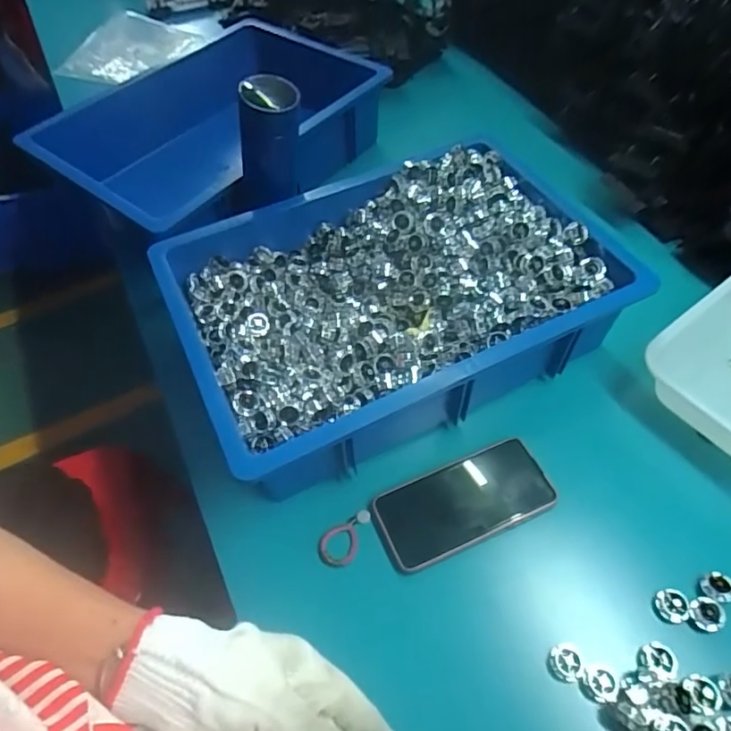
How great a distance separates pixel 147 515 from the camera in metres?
0.953

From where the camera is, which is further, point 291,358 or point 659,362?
point 659,362

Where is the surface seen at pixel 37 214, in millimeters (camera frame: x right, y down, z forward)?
(-1030, -474, 1690)

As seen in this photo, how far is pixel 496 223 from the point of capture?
2.104 ft

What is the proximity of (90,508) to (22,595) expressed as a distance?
57.5cm

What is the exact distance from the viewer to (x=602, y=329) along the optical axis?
2.150 feet

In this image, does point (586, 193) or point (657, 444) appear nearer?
point (657, 444)

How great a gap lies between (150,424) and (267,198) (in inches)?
34.61

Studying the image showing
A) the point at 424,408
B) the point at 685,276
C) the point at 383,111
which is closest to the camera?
the point at 424,408

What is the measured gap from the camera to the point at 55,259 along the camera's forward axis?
1.744 m

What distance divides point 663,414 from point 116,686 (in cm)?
59.3

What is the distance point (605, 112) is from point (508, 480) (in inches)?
28.84

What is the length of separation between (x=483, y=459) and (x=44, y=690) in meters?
0.405

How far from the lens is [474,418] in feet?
1.941

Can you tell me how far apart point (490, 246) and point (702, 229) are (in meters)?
0.355

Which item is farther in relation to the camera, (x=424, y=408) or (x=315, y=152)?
(x=315, y=152)

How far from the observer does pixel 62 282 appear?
1792 millimetres

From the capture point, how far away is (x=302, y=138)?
79.5cm

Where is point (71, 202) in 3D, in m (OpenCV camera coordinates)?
(-0.886, -0.492, 1.621)

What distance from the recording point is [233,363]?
1.761 feet

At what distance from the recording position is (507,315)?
1.857ft

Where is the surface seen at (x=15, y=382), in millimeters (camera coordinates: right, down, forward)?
(-1252, 62, 1924)

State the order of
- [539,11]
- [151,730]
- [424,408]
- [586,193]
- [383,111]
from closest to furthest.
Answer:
[151,730], [424,408], [586,193], [383,111], [539,11]
